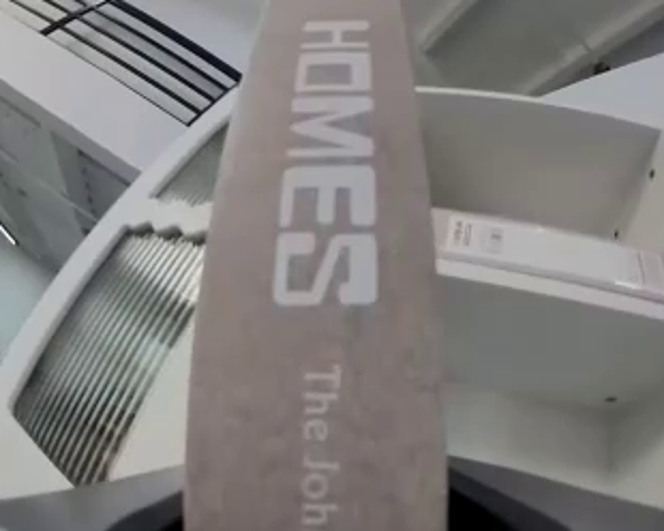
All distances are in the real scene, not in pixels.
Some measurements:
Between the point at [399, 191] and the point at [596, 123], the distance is 47.6 centimeters.
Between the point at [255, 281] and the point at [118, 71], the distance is 301.1 centimeters.
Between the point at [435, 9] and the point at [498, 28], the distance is 70.1 centimeters.
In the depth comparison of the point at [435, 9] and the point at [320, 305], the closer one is the point at [320, 305].
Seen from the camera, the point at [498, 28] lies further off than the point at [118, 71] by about 79.6 centimeters.
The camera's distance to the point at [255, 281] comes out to 6.4 centimeters.
